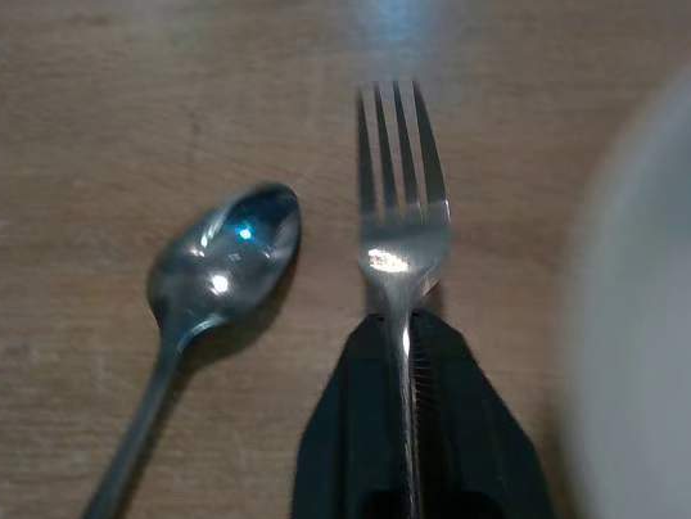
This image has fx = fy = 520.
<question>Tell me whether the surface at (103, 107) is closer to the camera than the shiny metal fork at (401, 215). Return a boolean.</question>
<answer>False</answer>
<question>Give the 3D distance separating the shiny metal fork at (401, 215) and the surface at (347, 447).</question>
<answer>That's roughly 61 millimeters.</answer>
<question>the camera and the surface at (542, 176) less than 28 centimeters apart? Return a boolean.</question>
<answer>True</answer>
